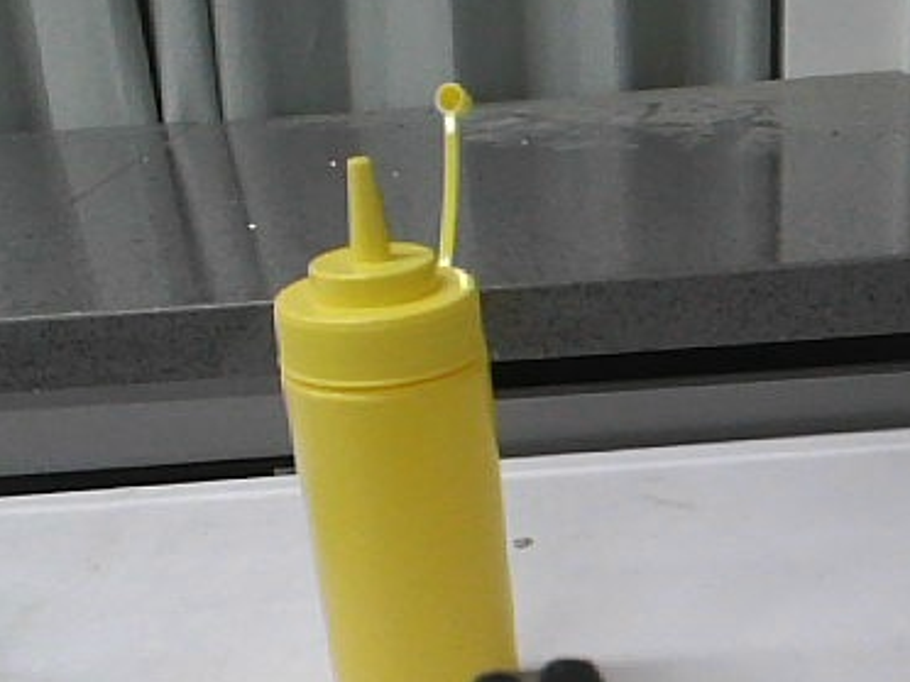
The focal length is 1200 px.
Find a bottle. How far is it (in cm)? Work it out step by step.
Location: (385, 370)
Opposite edges: (293, 448), (493, 431)
Apparent size = √((493 - 293)² + (448 - 431)²) = 201 px
True size ≈ 6.0 cm
Depth = focal length · true size / apparent size = 1200 · 6.0 / 201 = 35.8 cm
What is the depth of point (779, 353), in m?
0.633
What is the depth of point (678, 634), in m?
0.470
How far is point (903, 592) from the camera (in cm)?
48.5
